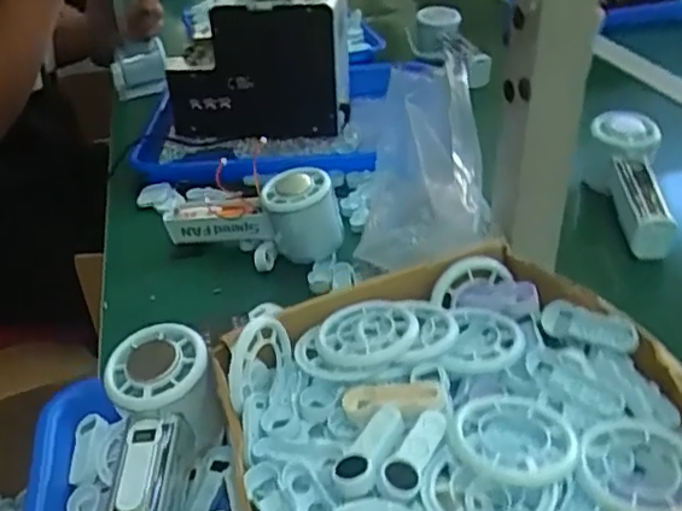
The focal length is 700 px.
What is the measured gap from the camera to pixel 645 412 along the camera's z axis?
1.121 ft

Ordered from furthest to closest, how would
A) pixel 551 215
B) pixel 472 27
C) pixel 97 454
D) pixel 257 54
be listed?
pixel 472 27 > pixel 257 54 > pixel 551 215 > pixel 97 454

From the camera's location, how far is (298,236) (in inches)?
22.73

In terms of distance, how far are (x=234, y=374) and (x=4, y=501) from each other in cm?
62.5

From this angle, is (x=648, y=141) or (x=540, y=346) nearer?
(x=540, y=346)

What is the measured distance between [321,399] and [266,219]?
0.738 feet

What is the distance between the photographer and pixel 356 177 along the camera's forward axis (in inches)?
26.33

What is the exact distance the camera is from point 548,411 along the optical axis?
34.4 cm

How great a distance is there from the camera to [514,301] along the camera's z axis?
0.410 meters

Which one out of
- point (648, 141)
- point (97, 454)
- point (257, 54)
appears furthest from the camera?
point (257, 54)

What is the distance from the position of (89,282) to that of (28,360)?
0.171 m

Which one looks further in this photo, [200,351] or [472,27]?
[472,27]

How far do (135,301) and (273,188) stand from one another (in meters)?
0.144

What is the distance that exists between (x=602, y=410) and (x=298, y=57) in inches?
19.05

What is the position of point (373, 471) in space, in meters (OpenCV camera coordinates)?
(0.015, 0.098, 0.319)

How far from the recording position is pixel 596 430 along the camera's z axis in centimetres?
33.7

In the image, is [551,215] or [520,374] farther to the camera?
[551,215]

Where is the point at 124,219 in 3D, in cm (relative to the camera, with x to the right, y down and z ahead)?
(-20.4, -3.4, 65.7)

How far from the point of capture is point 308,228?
0.570 meters

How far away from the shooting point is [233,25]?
2.277 feet

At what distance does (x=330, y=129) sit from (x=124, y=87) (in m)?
0.321

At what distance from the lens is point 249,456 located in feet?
1.147

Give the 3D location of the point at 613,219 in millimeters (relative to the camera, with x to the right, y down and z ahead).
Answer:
(235, -31, 613)
